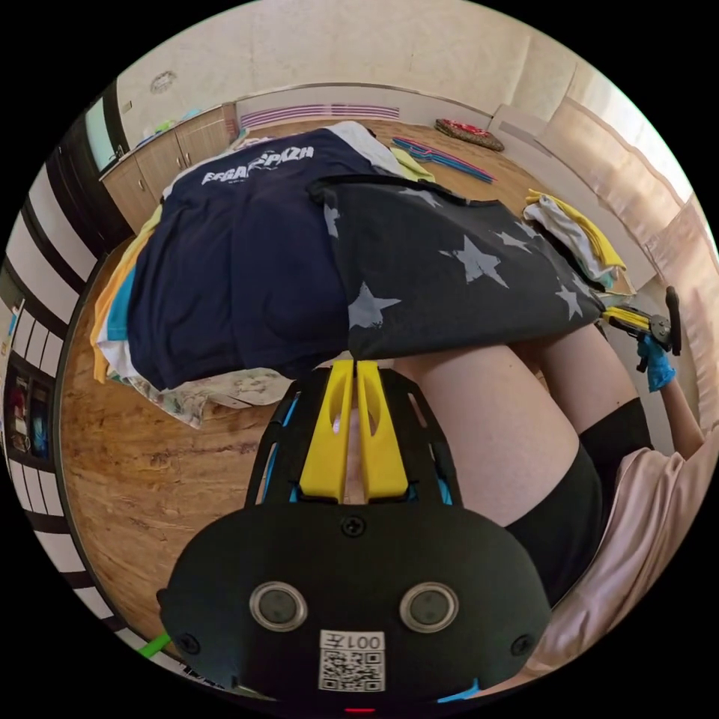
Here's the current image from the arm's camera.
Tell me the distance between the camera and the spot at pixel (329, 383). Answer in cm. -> Maybe 10.3 centimetres.
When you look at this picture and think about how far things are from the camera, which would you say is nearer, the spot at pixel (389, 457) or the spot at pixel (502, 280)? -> The spot at pixel (389, 457) sits closer.
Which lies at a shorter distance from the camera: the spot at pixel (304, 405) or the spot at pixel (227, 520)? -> the spot at pixel (227, 520)
